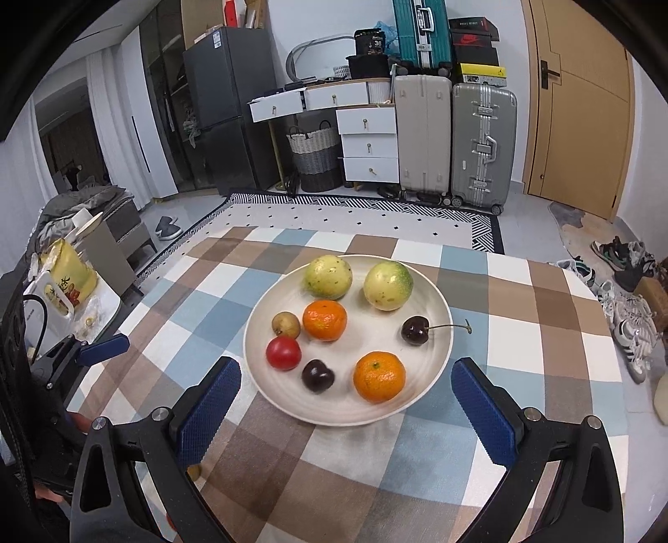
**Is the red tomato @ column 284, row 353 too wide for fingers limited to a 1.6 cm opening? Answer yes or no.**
yes

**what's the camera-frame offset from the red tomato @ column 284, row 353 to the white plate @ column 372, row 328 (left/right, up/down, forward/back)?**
right 9.9 cm, then up 2.1 cm, then forward 4.7 cm

